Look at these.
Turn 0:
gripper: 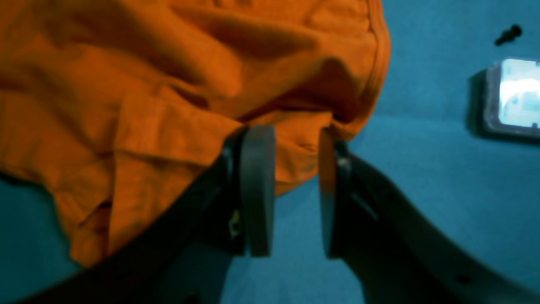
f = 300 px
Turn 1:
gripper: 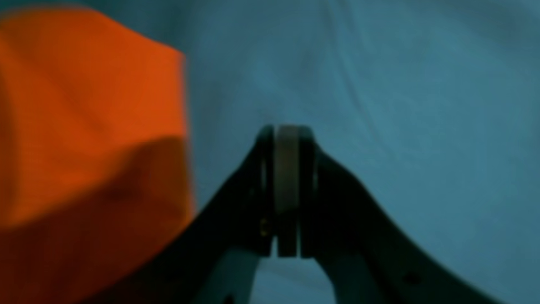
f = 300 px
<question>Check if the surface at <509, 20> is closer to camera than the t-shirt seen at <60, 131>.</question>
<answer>no</answer>
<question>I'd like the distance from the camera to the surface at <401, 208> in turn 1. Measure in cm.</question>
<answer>18.4</answer>
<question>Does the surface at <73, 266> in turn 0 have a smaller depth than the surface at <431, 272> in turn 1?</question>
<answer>no</answer>
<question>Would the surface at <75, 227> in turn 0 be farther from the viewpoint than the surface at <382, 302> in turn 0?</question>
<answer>yes</answer>
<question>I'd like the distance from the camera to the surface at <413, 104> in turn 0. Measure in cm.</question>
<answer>21.0</answer>
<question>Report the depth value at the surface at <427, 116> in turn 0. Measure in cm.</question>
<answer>20.8</answer>
